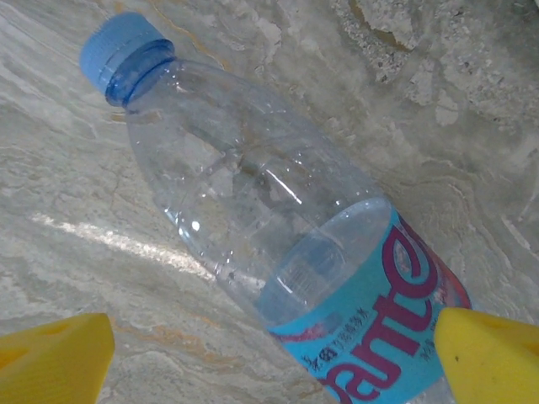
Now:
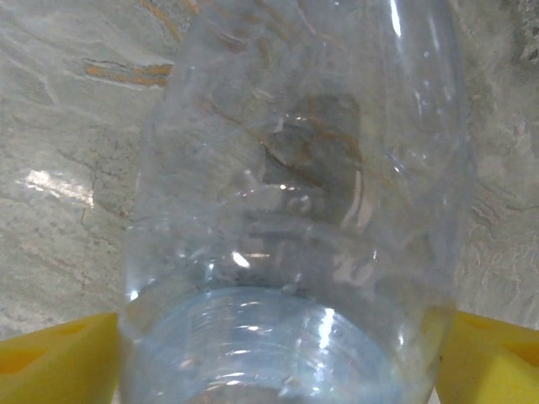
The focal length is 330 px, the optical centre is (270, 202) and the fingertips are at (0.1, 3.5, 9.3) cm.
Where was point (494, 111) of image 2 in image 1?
[368, 117]
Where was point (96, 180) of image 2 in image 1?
[119, 182]
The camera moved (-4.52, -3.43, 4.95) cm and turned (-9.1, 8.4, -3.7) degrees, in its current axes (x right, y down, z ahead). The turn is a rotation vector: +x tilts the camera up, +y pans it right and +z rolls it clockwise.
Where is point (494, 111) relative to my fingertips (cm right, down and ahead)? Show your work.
Match in image 1: (368, 117)
Lens distortion: small
Without the rotation = (368, 117) rotated by (9.1, -8.4, 3.7) degrees = (328, 67)
Parallax in x = 328 - 494 = -166 px
Pixels from centre = 328 - 270 = 58 px
Depth = (focal length * move right - pixels from centre * move ahead) / parallax = (330 * (-4.52) - 58 * 4.95) / (-166) = (-1491.6 - 287.1) / (-166) = -1778.7 / (-166) = 10.7 cm
Right of the camera = (x - centre x) * depth / focal length = (494 - 270) * 10.7 / 330 = 7.3 cm
Down from the camera = (y - centre y) * depth / focal length = (111 - 202) * 10.7 / 330 = -3.0 cm
From the fingertips = (right, down, depth) - fingertips = (7.3, -3.0, 10.7) - (0.1, 3.5, 9.3) = (7.2, -6.5, 1.4) cm
If I closed now, would that point be between the fingertips? no
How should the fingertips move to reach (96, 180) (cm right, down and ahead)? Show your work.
Match in image 1: (119, 182)
Lens distortion: small
Without the rotation = (119, 182) rotated by (9.1, -8.4, 3.7) degrees = (54, 112)
Parallax in y = 112 - 180 = -68 px
Pixels from centre = 112 - 202 = -90 px
Depth = (focal length * move down - pixels from centre * move ahead) / parallax = (330 * (-3.43) - (-90) * 4.95) / (-68) = (-1131.9 - (-445.5)) / (-68) = -686.4 / (-68) = 10.1 cm
Right of the camera = (x - centre x) * depth / focal length = (96 - 270) * 10.1 / 330 = -5.3 cm
Down from the camera = (y - centre y) * depth / focal length = (180 - 202) * 10.1 / 330 = -0.7 cm
From the fingertips = (right, down, depth) - fingertips = (-5.3, -0.7, 10.1) - (0.1, 3.5, 9.3) = (-5.4, -4.2, 0.8) cm
If I closed now, would that point be between the fingertips? no
